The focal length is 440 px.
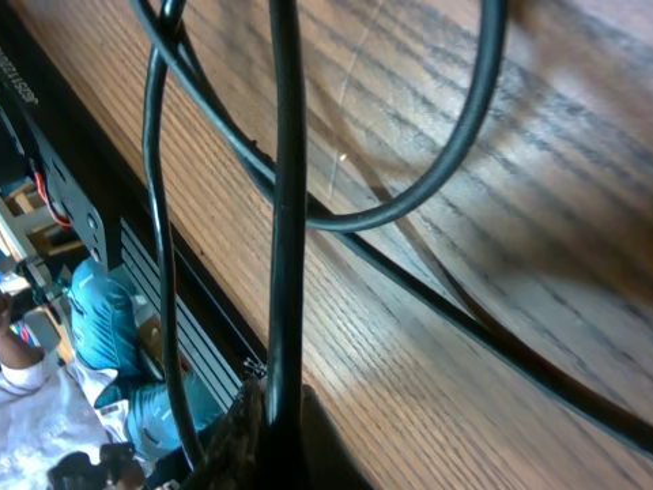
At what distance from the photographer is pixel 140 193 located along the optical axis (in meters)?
0.211

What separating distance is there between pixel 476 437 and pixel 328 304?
0.195 feet

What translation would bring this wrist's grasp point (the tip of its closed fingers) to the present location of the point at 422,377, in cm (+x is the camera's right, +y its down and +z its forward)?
(3.7, 0.5, 4.0)

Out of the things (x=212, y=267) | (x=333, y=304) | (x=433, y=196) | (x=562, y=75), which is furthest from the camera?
(x=212, y=267)

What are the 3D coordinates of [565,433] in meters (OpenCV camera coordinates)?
(0.055, 0.044, 0.107)

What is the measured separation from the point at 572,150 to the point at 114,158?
20.8cm

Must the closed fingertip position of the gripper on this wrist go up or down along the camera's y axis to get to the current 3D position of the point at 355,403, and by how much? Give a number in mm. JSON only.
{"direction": "down", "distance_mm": 27}

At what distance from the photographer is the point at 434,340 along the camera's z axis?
123 mm

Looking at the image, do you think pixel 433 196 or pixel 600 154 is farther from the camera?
pixel 433 196

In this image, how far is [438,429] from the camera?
0.464ft

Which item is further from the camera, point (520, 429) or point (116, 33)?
point (116, 33)

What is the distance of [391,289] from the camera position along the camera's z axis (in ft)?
0.412

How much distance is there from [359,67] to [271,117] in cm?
3.7

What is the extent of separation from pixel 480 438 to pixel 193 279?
0.138 m

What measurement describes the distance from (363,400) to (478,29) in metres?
0.131

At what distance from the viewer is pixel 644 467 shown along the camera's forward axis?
0.096 m

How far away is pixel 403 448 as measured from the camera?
16.3 centimetres

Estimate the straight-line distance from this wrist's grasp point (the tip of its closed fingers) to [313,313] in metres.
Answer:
0.069

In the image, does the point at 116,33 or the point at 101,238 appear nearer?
the point at 116,33

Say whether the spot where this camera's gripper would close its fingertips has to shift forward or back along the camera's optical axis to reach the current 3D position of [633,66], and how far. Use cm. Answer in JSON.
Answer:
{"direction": "back", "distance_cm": 2.9}

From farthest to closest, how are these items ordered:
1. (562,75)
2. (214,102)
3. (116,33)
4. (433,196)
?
(116,33)
(214,102)
(433,196)
(562,75)

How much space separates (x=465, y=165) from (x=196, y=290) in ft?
0.494

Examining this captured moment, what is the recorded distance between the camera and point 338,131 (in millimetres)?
112

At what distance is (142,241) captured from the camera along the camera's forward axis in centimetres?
19.9

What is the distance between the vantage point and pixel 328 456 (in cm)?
6.2

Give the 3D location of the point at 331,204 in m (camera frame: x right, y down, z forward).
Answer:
(0.001, -0.011, 0.127)

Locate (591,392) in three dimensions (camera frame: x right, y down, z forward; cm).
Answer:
(5.5, 3.1, 9.6)
